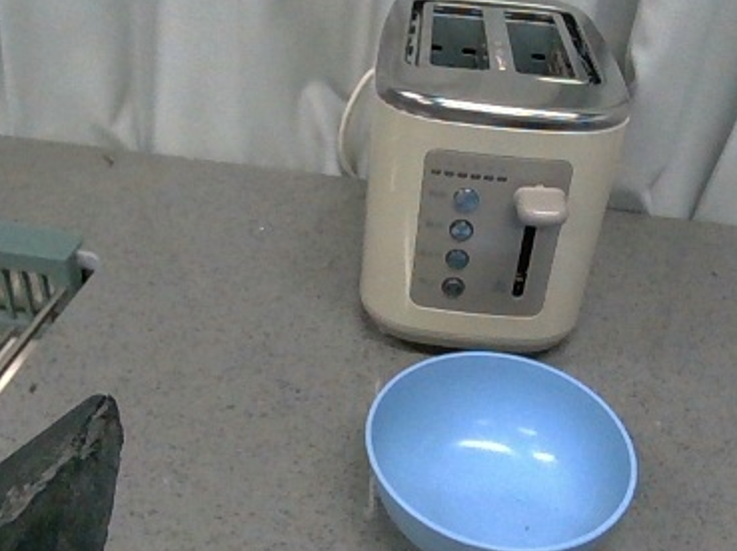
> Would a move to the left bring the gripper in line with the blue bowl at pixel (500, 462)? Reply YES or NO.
NO.
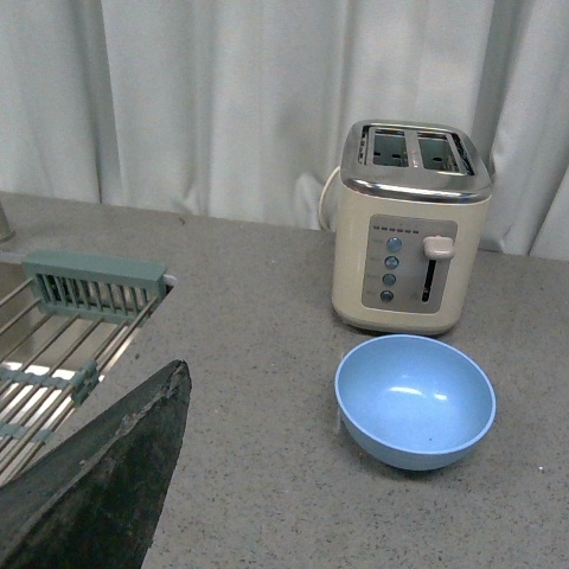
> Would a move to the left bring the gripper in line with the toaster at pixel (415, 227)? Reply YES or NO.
NO.
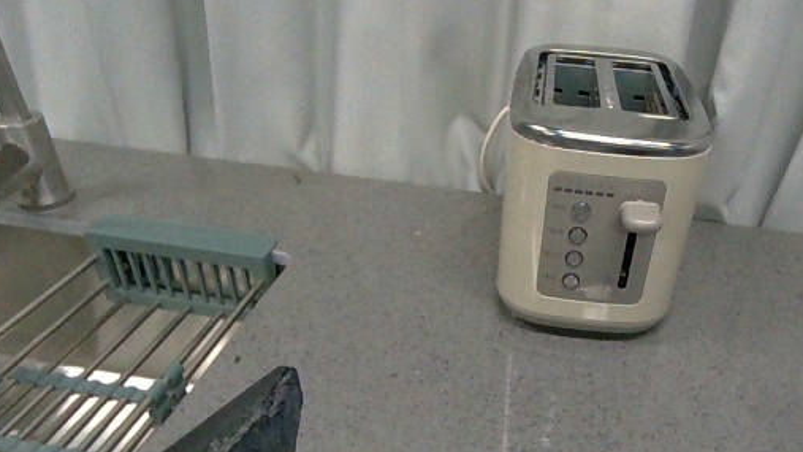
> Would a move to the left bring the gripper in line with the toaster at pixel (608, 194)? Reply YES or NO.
NO.
